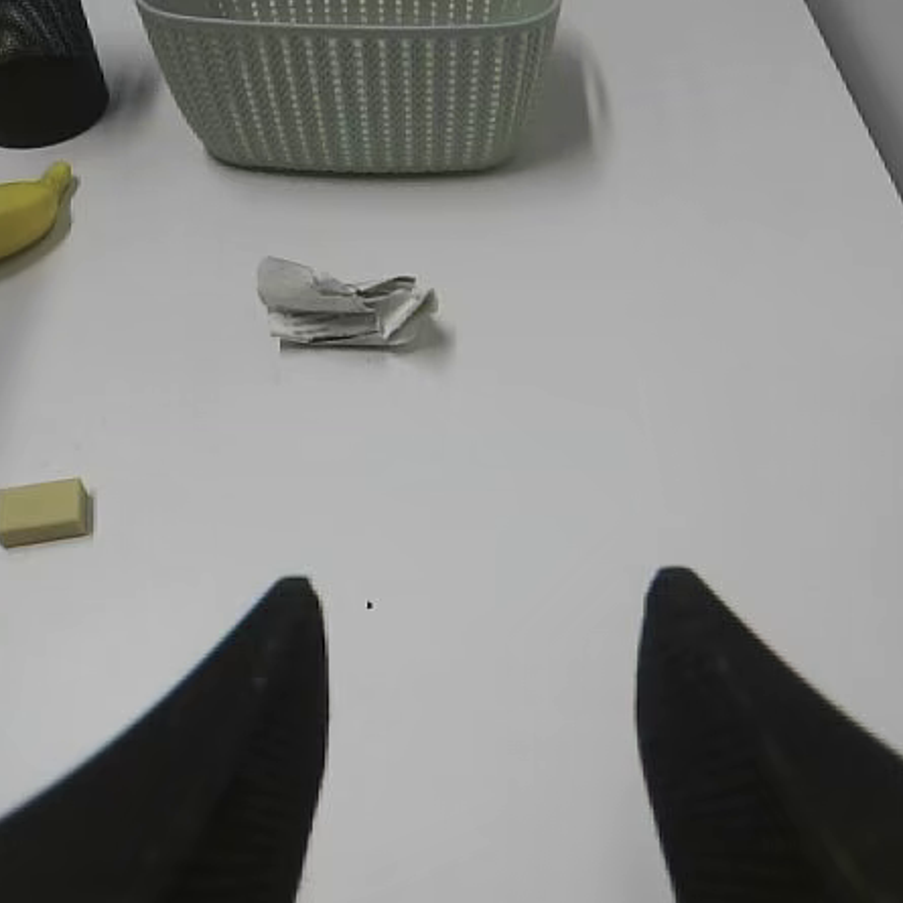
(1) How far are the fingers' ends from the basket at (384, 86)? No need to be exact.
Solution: 0.39 meters
